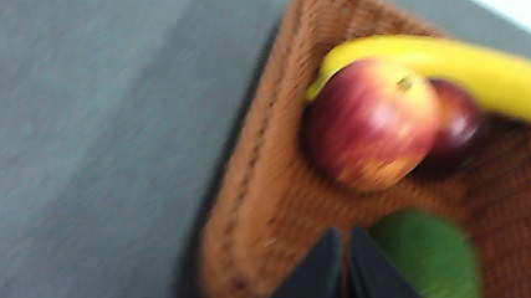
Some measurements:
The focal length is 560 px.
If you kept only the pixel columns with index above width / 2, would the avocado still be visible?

yes

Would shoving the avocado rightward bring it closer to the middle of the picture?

no

